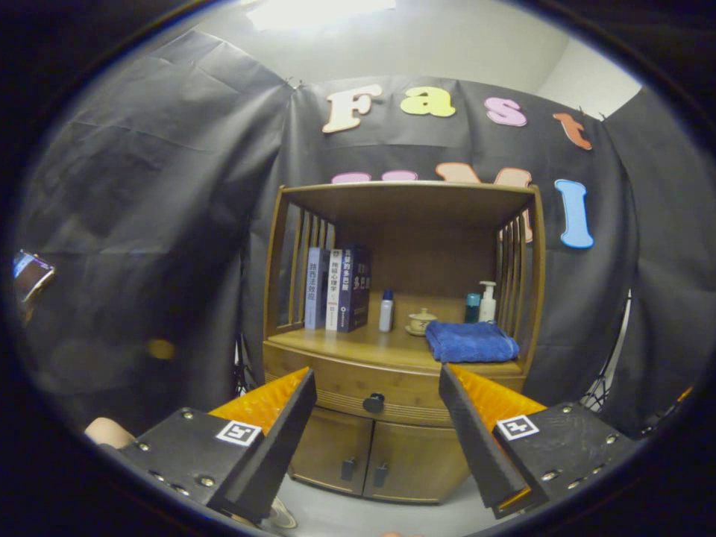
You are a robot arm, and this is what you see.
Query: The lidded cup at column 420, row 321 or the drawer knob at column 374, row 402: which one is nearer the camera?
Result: the drawer knob
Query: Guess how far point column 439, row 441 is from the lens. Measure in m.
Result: 0.341m
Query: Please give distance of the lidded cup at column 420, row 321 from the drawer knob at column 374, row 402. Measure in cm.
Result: 31.0cm
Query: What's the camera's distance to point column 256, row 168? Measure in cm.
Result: 80.2cm
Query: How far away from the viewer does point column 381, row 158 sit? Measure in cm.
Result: 84.5cm
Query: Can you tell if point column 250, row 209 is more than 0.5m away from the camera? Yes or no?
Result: yes
